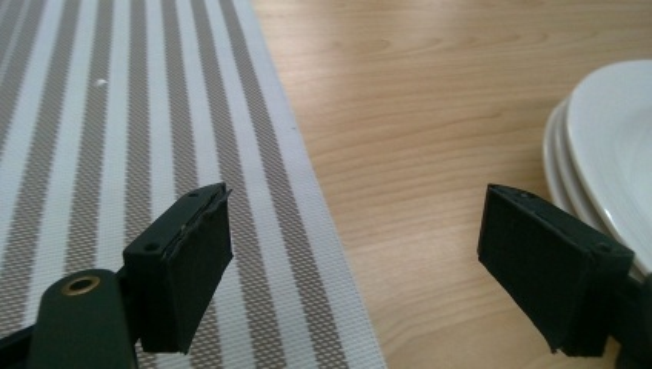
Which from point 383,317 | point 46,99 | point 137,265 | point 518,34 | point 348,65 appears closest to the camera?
point 137,265

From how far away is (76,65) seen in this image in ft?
0.686

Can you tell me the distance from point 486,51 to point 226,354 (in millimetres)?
296

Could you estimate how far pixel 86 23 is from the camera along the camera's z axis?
0.235 metres

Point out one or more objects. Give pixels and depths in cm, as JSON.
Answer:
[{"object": "striped placemat", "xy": [116, 116], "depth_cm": 18.8}]

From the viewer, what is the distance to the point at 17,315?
124 millimetres

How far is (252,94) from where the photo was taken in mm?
213

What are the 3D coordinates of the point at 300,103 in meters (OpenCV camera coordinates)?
(-0.016, -0.052, 0.215)

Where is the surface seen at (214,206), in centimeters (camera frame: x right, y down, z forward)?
(-2.8, 0.5, 8.3)

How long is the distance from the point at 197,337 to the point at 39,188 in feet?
0.351

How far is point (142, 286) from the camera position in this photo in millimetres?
63

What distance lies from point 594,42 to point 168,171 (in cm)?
39.4

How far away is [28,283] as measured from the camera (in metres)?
0.131

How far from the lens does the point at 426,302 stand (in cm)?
14.8

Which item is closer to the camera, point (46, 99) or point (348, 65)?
point (46, 99)

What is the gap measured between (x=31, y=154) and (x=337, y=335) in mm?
174

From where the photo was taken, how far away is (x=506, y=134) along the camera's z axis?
0.222 metres

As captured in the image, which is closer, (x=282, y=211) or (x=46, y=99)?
(x=282, y=211)
